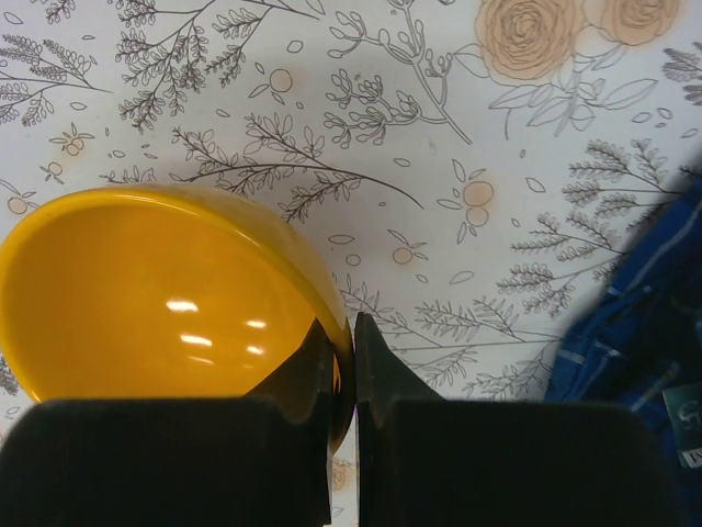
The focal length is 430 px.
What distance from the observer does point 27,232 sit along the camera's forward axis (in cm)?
11.3

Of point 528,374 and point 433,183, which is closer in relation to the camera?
point 433,183

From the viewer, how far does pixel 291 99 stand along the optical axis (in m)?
0.173

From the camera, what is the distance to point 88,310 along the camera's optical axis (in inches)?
5.85

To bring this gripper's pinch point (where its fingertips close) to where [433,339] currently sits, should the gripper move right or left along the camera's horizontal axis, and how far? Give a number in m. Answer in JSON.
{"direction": "right", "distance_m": 0.042}

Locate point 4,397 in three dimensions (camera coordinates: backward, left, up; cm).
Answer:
(-23.3, 19.0, -7.1)

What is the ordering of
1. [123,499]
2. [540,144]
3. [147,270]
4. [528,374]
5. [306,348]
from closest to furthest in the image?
[123,499], [306,348], [147,270], [540,144], [528,374]

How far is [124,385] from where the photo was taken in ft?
0.525

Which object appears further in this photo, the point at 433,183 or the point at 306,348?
the point at 433,183

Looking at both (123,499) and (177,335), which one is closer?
(123,499)

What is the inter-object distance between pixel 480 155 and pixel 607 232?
0.067 metres

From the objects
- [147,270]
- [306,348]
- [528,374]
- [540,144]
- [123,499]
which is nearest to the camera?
[123,499]

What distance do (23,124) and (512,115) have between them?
0.204 m

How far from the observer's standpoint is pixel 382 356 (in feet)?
0.334

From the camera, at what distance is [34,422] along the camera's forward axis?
34mm

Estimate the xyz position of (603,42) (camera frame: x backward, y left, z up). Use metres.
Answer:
(-0.161, -0.096, 0.086)

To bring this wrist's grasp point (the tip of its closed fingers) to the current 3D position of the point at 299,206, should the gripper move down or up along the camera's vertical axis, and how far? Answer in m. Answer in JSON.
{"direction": "up", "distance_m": 0.046}

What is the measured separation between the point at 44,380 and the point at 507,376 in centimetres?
19.6

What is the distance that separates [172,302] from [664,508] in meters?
0.159

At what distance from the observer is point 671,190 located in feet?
0.590

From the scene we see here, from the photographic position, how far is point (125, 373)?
0.160 meters

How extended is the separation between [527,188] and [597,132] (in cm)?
3.4

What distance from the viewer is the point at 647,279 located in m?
0.185

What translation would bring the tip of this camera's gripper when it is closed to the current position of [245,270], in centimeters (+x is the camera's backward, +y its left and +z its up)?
(-0.7, 3.7, 1.8)

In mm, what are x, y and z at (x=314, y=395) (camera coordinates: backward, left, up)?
(-78, 7, -23)

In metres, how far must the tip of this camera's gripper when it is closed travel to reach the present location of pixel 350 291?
0.054

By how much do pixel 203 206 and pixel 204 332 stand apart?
76 mm
